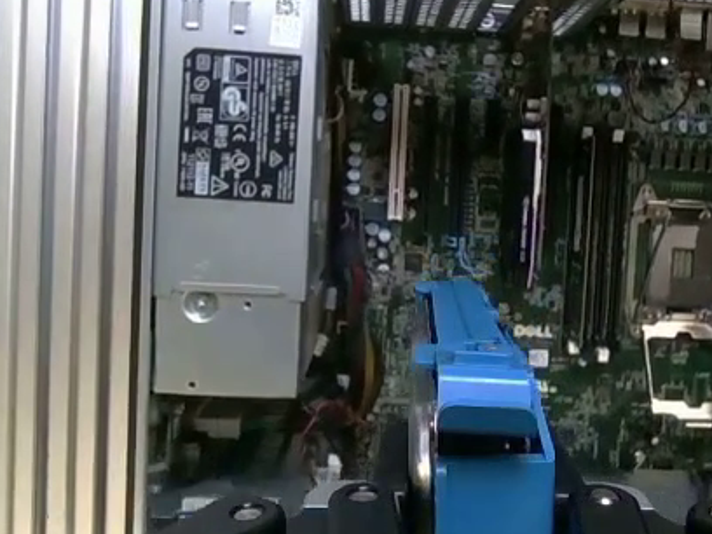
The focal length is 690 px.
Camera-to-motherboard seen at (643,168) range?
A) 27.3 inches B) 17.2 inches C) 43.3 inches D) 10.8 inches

B

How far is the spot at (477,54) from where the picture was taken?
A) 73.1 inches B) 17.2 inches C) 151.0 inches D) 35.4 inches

B

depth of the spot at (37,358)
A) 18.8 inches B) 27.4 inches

A

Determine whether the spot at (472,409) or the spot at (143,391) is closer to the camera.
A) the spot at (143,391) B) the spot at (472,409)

B

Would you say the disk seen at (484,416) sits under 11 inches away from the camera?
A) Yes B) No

A

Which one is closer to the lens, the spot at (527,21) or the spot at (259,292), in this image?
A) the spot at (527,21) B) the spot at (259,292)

B

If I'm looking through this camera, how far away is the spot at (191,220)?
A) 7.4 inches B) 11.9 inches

B

